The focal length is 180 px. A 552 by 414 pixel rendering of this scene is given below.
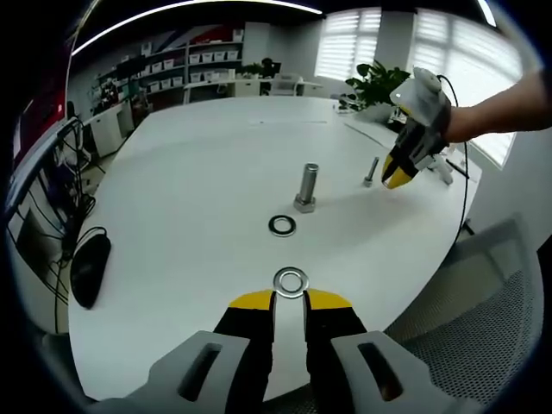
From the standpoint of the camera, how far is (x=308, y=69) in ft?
11.441

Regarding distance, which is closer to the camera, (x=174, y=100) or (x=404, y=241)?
(x=404, y=241)

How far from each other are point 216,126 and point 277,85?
2867mm

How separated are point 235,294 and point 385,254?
19.5 cm

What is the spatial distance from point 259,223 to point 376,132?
681 mm

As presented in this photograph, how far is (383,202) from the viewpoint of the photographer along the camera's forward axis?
0.993ft

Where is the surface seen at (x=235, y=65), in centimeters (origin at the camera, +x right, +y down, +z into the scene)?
(-140.7, -401.7, 373.1)

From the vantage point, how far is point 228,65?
3680mm

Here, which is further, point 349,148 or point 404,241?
point 349,148

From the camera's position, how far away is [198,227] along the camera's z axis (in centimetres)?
22.2

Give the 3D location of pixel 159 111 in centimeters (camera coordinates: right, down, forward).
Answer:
(-71.6, -55.7, 73.4)

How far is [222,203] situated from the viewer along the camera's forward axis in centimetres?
25.7

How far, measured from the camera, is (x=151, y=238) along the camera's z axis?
19.6 cm

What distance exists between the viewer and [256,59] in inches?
148.90

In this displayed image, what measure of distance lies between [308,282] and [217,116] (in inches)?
26.07

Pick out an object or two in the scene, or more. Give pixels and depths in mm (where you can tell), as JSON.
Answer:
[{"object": "black mouse", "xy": [90, 269]}, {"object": "small upright stud", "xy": [373, 171], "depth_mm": 312}, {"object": "large bolt", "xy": [307, 187], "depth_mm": 239}, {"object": "white table", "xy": [198, 173], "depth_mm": 307}, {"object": "bright washer", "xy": [291, 280], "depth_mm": 185}, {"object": "grey mesh chair", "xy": [483, 318]}]

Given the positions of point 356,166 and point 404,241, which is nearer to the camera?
point 404,241

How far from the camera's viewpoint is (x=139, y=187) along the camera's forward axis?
0.869ft
